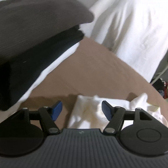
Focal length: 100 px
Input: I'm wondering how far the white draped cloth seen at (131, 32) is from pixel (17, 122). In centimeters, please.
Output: 79.6 centimetres.
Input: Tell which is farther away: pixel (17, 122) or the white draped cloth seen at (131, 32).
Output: The white draped cloth seen at (131, 32).
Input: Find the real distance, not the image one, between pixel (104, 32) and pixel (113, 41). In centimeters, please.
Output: 11.2 centimetres.
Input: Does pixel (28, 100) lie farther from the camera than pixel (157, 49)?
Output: No.
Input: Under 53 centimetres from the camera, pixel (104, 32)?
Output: No.
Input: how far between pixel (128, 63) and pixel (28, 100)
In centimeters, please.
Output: 69.3 centimetres.
